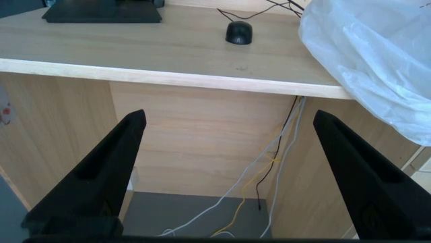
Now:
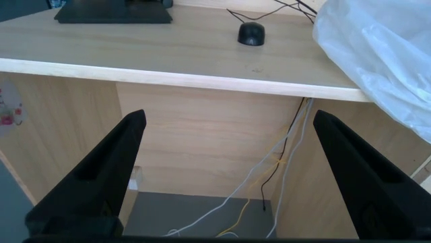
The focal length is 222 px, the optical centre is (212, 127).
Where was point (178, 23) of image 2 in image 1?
[168, 23]
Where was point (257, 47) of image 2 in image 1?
[245, 46]
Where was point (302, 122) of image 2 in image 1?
[295, 121]
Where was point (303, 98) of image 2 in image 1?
[296, 97]
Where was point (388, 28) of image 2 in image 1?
[368, 26]
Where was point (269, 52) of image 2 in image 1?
[257, 51]
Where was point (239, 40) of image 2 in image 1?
[227, 39]
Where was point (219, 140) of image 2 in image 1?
[214, 139]
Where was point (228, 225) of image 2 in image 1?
[223, 225]
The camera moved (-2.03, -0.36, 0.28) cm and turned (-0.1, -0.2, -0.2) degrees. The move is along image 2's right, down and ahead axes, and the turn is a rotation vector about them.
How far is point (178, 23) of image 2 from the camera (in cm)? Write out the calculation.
Match in image 1: (168, 23)
Lens distortion: small
Corrected for the turn = (168, 23) rotated by (0.1, 0.2, 0.2) degrees = (169, 22)
Shift in x = 169 − 178 = -9 px, too small to triangulate
Depth by eye ≈ 44.4 cm
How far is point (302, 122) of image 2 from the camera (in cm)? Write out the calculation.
Match in image 1: (295, 121)
Lens distortion: small
Corrected for the turn = (295, 121) rotated by (0.1, 0.2, 0.2) degrees = (296, 121)
Shift in x = 296 − 302 = -6 px, too small to triangulate
Depth by eye ≈ 81.2 cm
